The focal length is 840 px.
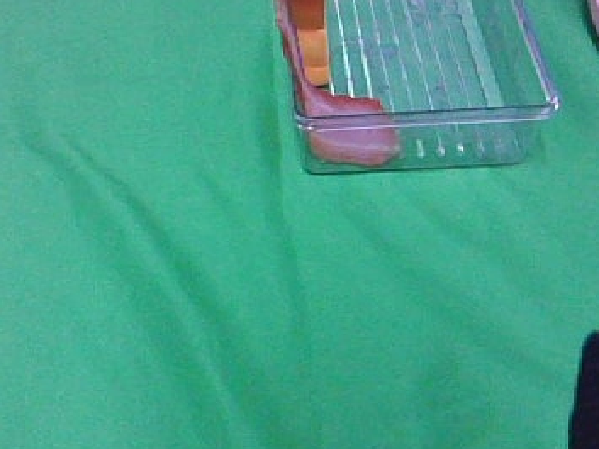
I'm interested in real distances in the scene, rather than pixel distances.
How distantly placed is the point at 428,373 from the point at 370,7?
0.26 m

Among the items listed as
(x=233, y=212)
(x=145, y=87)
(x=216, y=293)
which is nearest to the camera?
(x=216, y=293)

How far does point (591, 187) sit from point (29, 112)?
0.32m

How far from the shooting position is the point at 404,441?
14.66 inches

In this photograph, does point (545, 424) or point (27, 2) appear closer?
point (545, 424)

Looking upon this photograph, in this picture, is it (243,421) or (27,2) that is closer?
(243,421)

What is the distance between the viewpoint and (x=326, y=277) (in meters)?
0.42

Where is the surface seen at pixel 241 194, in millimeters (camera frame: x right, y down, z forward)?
(-31, -16, 448)

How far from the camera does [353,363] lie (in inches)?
15.45

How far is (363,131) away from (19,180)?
0.620ft

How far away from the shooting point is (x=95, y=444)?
14.46 inches

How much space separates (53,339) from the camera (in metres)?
0.40

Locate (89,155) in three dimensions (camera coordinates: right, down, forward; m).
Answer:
(-0.118, -0.039, 0.462)

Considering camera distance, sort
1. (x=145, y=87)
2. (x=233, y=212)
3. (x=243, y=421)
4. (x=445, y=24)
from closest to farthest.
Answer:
(x=243, y=421), (x=233, y=212), (x=145, y=87), (x=445, y=24)

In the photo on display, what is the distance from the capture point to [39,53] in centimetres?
50.9

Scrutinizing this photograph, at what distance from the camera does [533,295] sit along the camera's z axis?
0.42 m

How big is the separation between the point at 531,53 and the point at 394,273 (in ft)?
0.47

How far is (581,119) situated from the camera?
48.5 centimetres

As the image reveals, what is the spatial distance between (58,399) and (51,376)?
1.2cm

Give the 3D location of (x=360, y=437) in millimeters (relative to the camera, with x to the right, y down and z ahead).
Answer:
(26, 92, 373)

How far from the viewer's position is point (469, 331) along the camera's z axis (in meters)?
0.40

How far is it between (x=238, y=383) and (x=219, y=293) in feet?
0.16

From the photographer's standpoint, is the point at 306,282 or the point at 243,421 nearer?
the point at 243,421
